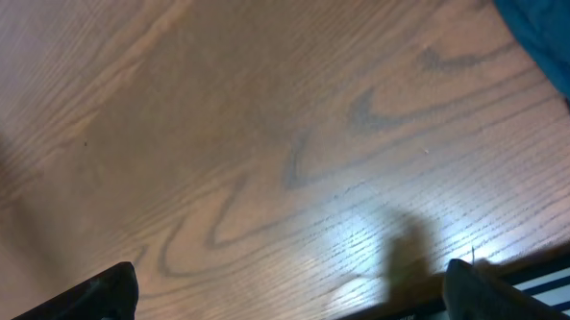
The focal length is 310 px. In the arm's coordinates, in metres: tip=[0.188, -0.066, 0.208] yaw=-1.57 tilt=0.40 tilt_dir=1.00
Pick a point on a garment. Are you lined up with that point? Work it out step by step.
Garment: pixel (552, 24)
Spot straight below the gripper: (366, 160)
Gap right in the picture ≈ 0.126 m
Gap up in the picture ≈ 0.110 m
Picture right, in the arm's axes = (cos(yaw), sin(yaw)) = (cos(-1.57), sin(-1.57)) = (0.001, -1.000)
Picture up, in the arm's axes = (-sin(yaw), cos(yaw)) = (1.000, 0.001)
Move = gap right × picture right + gap up × picture up = 0.126 × (0.001, -1.000) + 0.110 × (1.000, 0.001) = (0.110, -0.126) m
Goal = tip + move = (0.188, -0.066) + (0.110, -0.126) = (0.298, -0.192) m
Length of the move = √(0.110² + (-0.126)²) = 0.167 m
Lined up (within 0.02 m)? 0.167 ≥ 0.02, so no
